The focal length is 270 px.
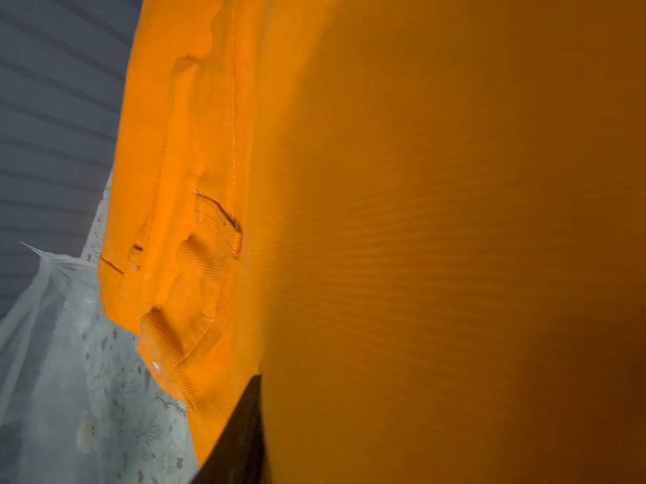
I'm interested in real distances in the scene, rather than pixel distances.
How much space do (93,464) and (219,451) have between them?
60.1 centimetres

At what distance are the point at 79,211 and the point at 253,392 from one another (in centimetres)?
66.8

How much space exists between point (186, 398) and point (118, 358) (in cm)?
38.8

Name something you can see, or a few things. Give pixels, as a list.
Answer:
- orange trousers (429, 209)

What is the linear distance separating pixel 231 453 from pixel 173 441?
359 mm

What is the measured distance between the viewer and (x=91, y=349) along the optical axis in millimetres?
471

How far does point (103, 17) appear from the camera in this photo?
391 millimetres

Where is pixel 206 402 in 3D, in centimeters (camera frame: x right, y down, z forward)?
(-6.0, 7.7, 13.6)

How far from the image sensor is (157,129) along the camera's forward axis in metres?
0.170

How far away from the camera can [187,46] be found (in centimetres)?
15.3

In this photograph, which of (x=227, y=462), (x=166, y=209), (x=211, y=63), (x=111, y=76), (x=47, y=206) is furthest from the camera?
(x=47, y=206)

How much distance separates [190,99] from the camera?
14.3 centimetres

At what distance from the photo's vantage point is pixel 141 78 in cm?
17.1

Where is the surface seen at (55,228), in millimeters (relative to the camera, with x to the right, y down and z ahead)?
(-551, -26, 513)

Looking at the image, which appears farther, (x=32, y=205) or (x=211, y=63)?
(x=32, y=205)

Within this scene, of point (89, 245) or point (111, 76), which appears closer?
point (111, 76)

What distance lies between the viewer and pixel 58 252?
54.4cm

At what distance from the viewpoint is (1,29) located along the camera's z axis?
0.329 m
